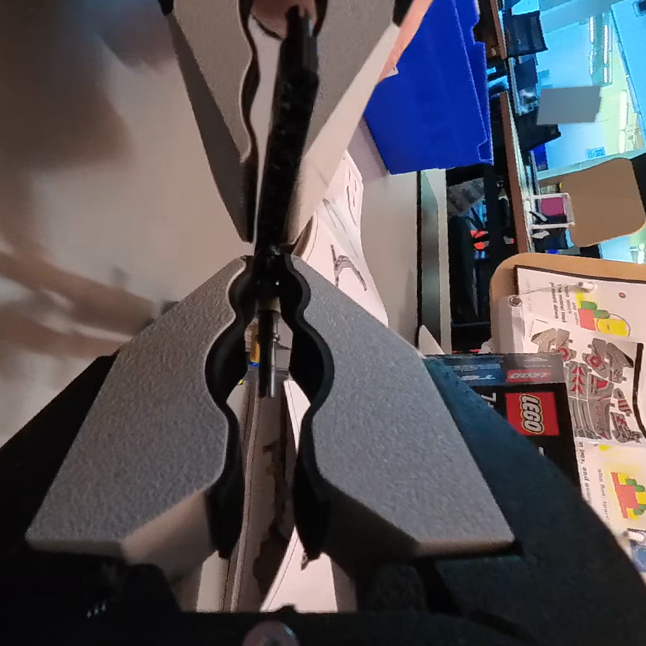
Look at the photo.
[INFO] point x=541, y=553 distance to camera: 67mm
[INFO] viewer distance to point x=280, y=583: 221mm
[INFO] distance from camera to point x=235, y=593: 222mm
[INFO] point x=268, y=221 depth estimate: 131mm
